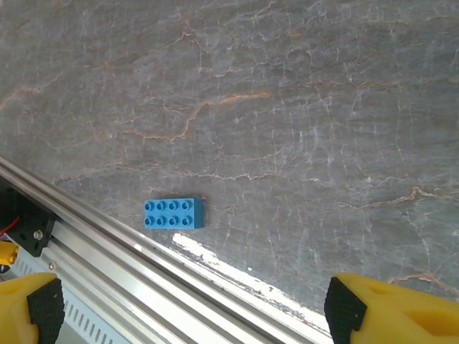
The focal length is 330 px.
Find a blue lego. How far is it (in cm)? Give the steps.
Location: (164, 212)
Opposite edges: (173, 198), (173, 228)
Span in the image = 228 - 198 = 30 px
True span ≈ 3.2 cm
Distance = focal length * true span / span in the image = 330 * 3.2 / 30 = 35.2 cm
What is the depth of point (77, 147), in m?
0.47
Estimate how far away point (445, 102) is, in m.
0.26
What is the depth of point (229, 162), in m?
0.34
